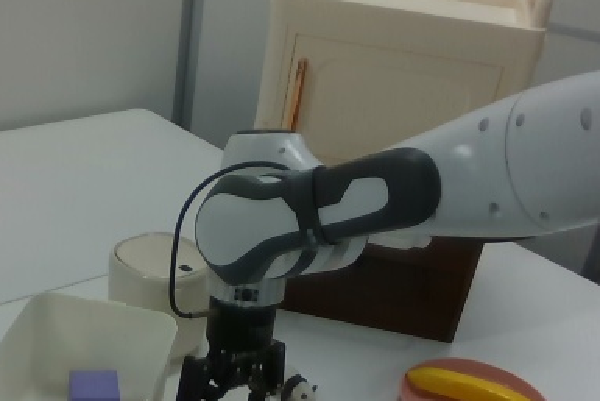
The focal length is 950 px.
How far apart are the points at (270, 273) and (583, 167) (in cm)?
30.4
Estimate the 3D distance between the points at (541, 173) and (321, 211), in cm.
17.6
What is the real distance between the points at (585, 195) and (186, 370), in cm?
47.3
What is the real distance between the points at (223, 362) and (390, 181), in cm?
35.2
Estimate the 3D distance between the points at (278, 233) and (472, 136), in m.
0.18
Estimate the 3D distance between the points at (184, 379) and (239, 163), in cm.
23.9
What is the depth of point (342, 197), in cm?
76.6
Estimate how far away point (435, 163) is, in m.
0.72
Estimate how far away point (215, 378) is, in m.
1.05
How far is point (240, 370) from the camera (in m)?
1.05
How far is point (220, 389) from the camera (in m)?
1.04
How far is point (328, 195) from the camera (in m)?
0.78
